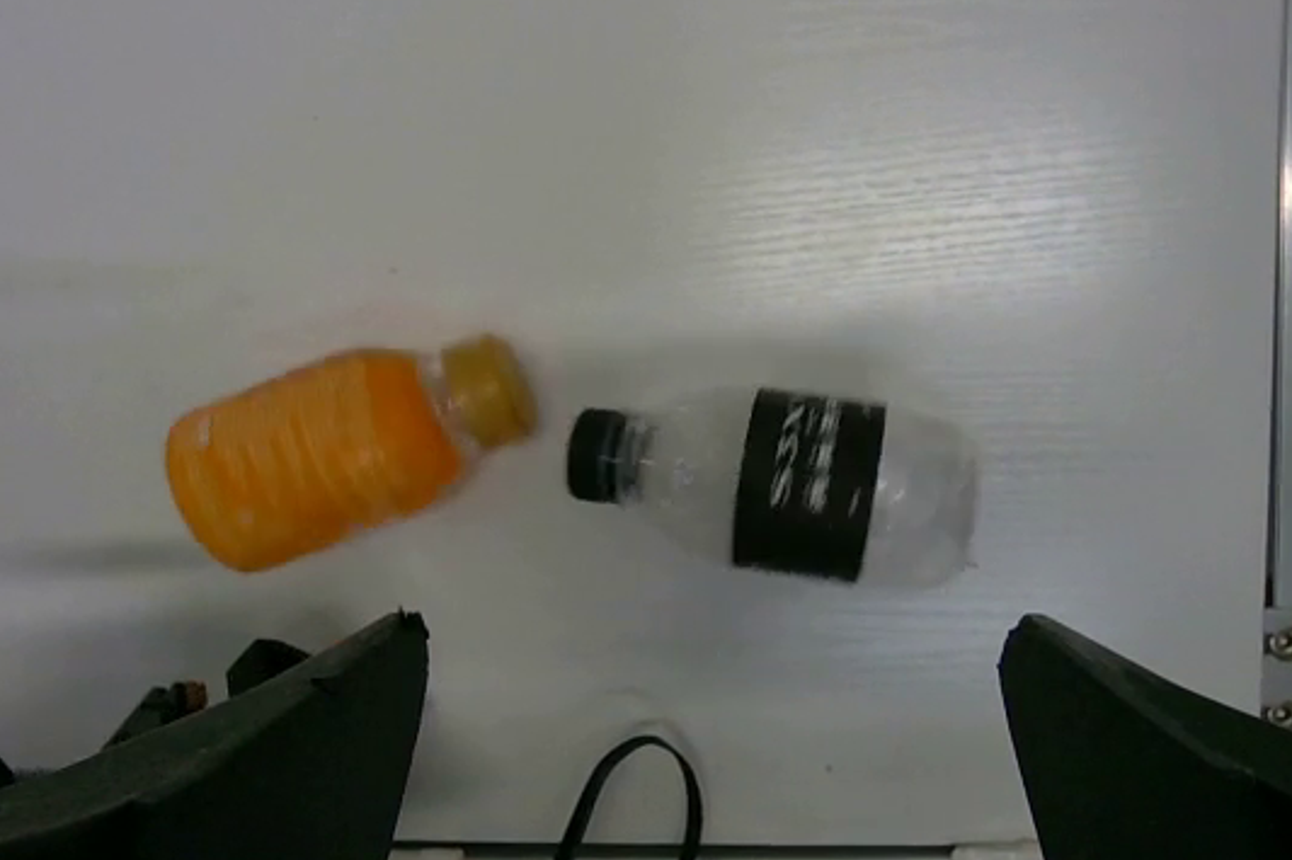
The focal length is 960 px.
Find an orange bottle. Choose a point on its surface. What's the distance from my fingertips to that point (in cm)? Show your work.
Where the fingertips would meet: at (712, 635), depth: about 14.9 cm
Orange bottle: at (333, 449), depth: about 31.3 cm
Forward = object depth - fingertip depth = 31.3 - 14.9 = 16.4 cm
Right of the fingertips: about -12.8 cm
Down from the fingertips: about -3.7 cm
Total distance = sqrt(forward^2 + right^2 + down^2) = sqrt(16.4^2 + (-12.8)^2 + (-3.7)^2) = 21.1 cm
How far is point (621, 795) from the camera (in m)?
0.388
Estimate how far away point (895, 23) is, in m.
0.315
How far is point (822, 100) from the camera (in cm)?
32.4
